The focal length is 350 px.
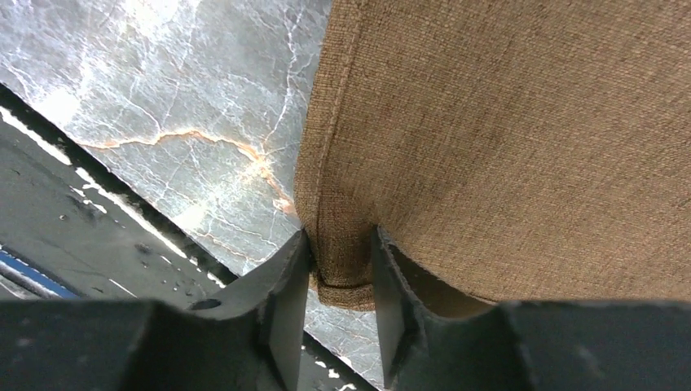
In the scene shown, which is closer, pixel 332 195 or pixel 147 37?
pixel 147 37

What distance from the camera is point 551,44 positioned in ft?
0.366

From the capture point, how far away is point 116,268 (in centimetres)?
15.8

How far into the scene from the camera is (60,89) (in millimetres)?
117

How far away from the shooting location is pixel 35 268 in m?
0.155

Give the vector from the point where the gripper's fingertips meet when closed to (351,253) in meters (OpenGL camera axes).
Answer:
(0.005, -0.008, -0.004)

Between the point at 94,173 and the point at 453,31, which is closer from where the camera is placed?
the point at 453,31

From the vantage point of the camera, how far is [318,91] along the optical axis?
4.58 inches

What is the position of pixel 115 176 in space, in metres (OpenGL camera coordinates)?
(-0.088, 0.008, -0.135)

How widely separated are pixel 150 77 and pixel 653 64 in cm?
16.5

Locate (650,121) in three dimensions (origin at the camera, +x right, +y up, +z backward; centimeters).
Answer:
(10.8, 2.7, -12.3)

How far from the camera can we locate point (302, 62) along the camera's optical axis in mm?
115

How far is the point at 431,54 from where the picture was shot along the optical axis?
11.3 centimetres

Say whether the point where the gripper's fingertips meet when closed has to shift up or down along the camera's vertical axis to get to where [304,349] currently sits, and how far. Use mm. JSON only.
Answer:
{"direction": "down", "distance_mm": 66}

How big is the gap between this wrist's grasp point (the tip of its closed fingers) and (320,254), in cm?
1.2

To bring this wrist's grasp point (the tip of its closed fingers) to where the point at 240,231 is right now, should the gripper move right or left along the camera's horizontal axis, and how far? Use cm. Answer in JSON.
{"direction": "left", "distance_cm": 4.2}

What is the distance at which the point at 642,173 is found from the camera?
134mm

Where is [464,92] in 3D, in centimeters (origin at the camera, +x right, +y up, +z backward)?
(4.1, 3.6, -12.0)

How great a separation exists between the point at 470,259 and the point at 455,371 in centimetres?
12.0

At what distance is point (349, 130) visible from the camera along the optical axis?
0.407 ft

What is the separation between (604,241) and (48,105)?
0.730 ft

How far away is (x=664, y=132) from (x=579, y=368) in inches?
5.44

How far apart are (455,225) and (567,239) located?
5.0 cm

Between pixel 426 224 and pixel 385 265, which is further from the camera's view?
pixel 426 224

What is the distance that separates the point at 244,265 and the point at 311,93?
0.281ft
